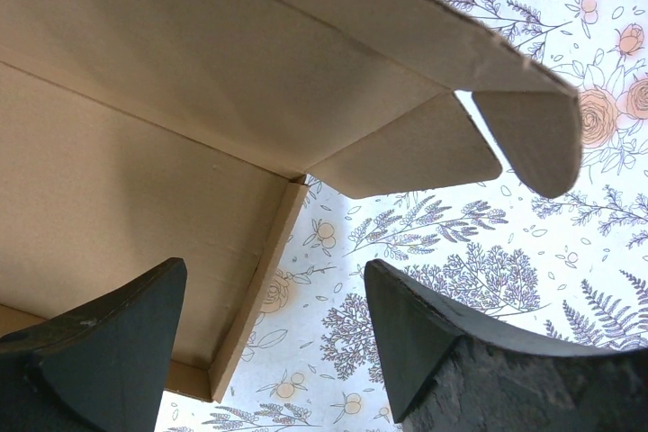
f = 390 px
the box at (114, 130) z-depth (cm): 22.1
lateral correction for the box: left
